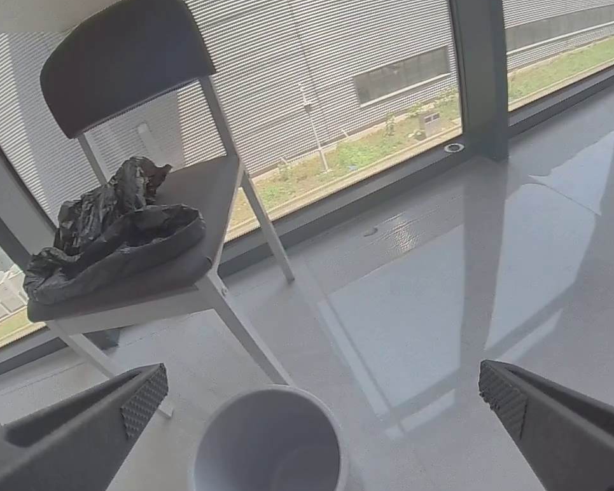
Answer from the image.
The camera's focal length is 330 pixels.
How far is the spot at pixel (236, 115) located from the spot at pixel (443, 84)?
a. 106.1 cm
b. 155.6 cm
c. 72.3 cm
c
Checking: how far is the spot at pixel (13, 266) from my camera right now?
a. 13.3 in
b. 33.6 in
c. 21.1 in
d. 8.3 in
b
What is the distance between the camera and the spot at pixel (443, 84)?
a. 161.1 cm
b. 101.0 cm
b
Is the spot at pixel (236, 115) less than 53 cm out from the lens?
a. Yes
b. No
b
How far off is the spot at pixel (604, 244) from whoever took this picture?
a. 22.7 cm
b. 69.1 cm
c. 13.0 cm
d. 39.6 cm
b
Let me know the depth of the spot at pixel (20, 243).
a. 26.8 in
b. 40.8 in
a
